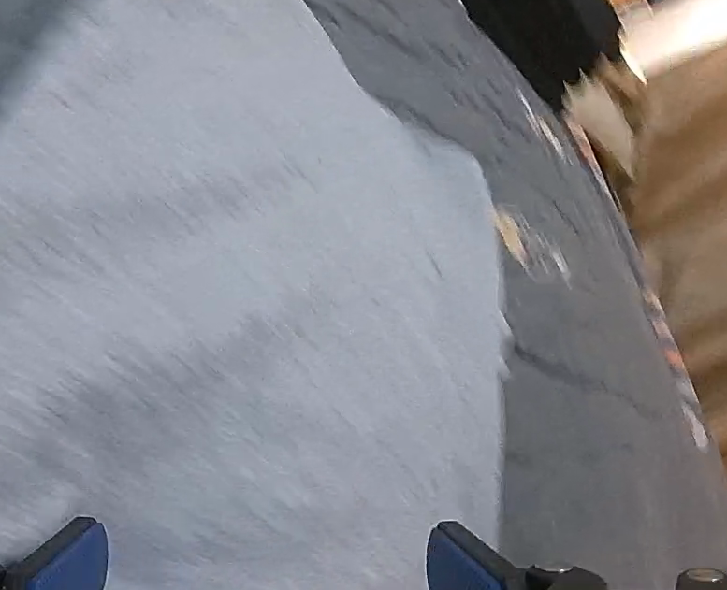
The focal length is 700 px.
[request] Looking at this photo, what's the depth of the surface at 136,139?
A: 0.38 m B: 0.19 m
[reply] B
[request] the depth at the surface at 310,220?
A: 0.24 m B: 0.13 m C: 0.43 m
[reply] A
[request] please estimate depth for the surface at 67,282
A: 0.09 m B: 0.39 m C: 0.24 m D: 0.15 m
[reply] D
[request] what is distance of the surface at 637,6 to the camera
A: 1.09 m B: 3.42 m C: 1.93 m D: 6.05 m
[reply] C
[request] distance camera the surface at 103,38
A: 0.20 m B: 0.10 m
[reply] A
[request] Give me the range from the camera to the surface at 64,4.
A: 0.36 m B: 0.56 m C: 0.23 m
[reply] C
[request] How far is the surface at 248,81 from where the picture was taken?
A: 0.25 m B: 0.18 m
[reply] A
